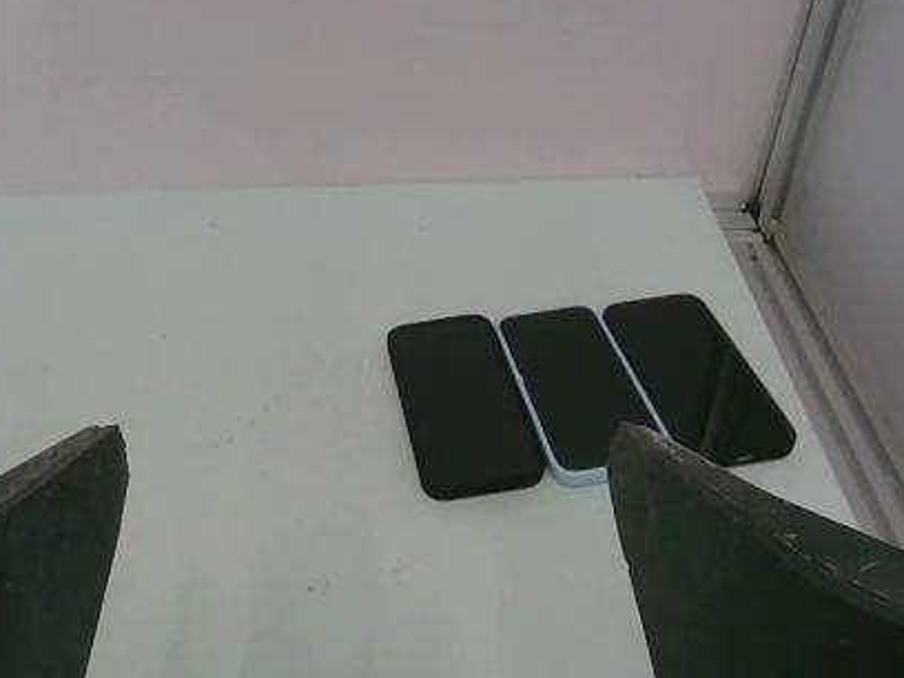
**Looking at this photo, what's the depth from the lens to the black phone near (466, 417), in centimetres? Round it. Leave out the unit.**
54

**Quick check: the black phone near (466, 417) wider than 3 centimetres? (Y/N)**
Y

